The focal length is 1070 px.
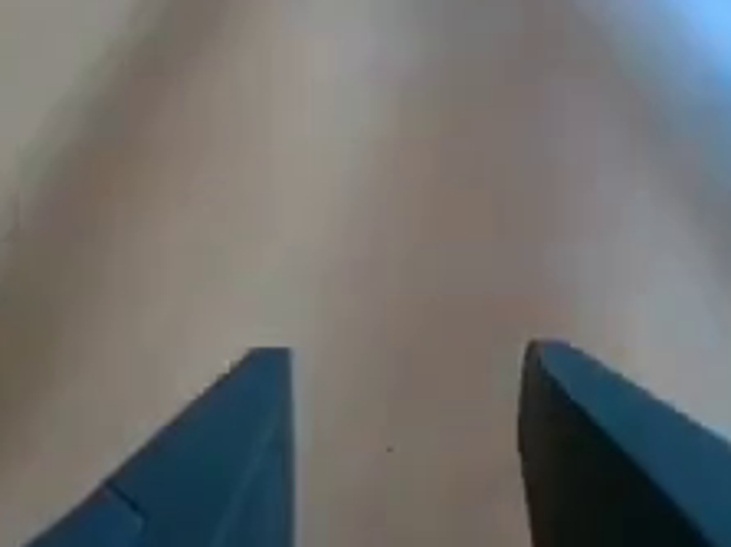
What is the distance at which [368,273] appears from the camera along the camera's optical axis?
0.162m

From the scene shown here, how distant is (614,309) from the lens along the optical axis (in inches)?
6.62

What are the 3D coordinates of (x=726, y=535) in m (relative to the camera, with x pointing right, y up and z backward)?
(0.022, -0.016, -0.067)

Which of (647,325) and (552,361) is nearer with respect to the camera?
(552,361)

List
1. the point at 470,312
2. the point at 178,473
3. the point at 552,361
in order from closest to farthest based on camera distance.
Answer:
the point at 178,473, the point at 552,361, the point at 470,312

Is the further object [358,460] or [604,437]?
[358,460]

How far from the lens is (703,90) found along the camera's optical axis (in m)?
0.206

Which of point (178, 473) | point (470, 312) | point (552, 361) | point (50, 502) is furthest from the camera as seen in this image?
point (470, 312)

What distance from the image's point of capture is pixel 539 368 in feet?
0.325

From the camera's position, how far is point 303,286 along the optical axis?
6.20 inches

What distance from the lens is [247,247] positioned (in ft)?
0.522

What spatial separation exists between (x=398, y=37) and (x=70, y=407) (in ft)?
0.311

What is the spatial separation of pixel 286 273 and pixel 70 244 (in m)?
0.032

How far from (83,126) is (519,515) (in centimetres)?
8.8

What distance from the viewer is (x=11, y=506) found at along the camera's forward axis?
12.8 centimetres

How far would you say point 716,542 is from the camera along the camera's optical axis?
0.066 meters

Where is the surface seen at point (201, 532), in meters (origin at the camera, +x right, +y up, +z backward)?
(-0.010, -0.016, -0.067)

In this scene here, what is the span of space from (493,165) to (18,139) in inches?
3.08

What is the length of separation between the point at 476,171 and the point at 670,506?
0.372ft

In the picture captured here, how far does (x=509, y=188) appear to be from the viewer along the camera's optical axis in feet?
0.586

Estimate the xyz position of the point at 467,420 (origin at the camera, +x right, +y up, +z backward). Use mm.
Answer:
(14, -20, -151)
